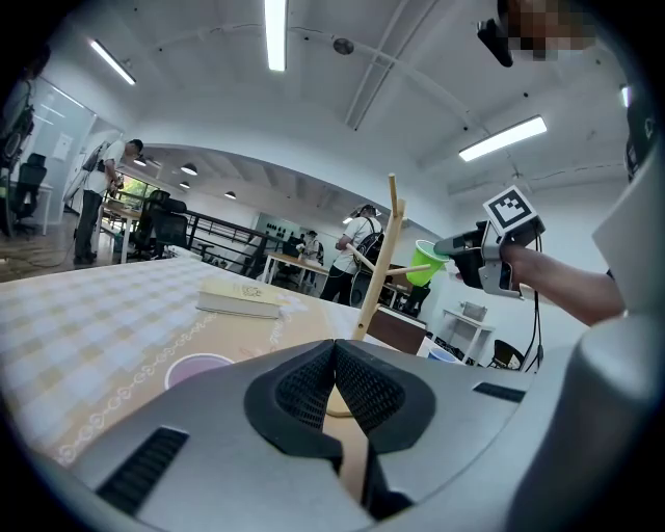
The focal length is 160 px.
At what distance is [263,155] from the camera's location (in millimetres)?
2385

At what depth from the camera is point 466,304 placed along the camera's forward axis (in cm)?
240.2

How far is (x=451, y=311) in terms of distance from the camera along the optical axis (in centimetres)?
251.7

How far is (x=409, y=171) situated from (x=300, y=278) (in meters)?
3.63

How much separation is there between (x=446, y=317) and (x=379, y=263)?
3.94 meters

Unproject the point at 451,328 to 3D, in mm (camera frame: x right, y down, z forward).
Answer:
(2601, 1414, 2819)

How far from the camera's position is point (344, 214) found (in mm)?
5518

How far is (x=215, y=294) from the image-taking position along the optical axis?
1.069 feet

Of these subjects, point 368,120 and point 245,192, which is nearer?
point 368,120

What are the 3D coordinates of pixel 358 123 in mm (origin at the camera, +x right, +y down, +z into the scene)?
(511, -2697, 2391)

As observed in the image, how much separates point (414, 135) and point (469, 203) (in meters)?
2.18

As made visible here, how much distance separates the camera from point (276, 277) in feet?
12.75

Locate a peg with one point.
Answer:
(404, 269)

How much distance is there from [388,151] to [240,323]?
12.481ft

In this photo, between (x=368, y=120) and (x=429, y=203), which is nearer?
(x=368, y=120)

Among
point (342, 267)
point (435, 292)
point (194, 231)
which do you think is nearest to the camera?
point (342, 267)

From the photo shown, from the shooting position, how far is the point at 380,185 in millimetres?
2877

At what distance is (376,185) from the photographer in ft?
9.38
